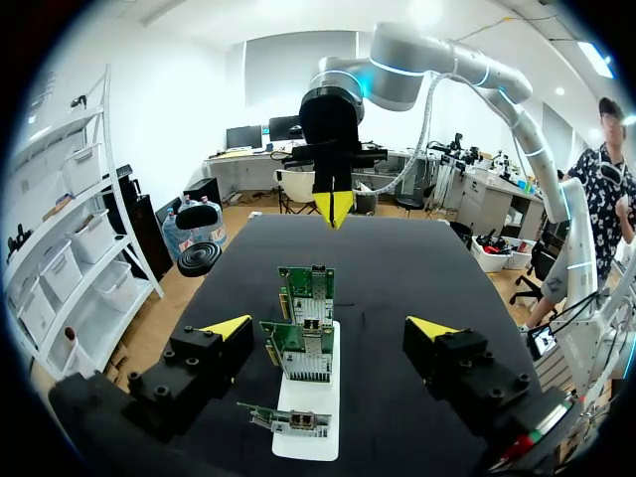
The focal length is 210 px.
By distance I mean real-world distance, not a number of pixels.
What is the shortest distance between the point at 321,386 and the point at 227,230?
7.384ft

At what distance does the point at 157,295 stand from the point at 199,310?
1514 mm

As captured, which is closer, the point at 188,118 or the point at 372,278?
the point at 372,278

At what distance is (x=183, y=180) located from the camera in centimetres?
202.7

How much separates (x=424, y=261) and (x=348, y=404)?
0.376 meters

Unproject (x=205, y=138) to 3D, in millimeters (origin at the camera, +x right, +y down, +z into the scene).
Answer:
(-1673, -1430, 2244)

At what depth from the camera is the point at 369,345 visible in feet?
0.977

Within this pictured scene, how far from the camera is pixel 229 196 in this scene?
9.837 feet

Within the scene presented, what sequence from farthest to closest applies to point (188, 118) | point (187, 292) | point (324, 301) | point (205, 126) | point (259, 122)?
point (259, 122) > point (205, 126) > point (188, 118) > point (187, 292) > point (324, 301)

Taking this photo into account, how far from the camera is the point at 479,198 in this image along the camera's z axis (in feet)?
4.901

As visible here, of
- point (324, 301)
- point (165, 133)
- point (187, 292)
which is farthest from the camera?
point (165, 133)

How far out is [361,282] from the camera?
0.421 metres

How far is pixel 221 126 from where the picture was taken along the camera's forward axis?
2.516 metres

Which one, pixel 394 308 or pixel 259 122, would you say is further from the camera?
pixel 259 122

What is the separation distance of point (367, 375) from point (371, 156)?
301mm

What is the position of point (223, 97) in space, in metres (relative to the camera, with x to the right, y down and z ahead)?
(-1.592, -2.216, 2.324)

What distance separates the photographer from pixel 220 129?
250.9cm

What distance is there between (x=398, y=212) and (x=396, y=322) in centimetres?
242.6

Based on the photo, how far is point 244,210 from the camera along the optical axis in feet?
8.588

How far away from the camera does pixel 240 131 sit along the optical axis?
104.19 inches

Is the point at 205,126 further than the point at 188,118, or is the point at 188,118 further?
the point at 205,126

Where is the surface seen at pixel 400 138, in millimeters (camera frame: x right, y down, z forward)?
(1005, -1430, 2483)

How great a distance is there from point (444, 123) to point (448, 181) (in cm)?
91.2
